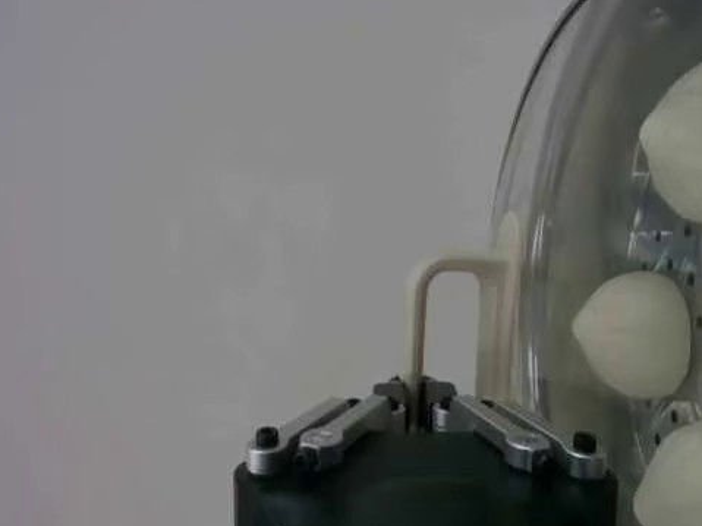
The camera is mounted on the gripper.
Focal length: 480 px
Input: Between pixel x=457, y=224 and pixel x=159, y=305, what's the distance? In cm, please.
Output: 31.1 cm
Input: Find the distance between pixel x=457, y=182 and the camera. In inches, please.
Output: 19.0 in
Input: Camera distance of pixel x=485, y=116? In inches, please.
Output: 18.8 in
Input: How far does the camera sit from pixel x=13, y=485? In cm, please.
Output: 51.2 cm
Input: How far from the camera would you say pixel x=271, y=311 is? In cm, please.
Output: 49.8 cm
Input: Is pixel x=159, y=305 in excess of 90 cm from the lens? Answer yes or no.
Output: no
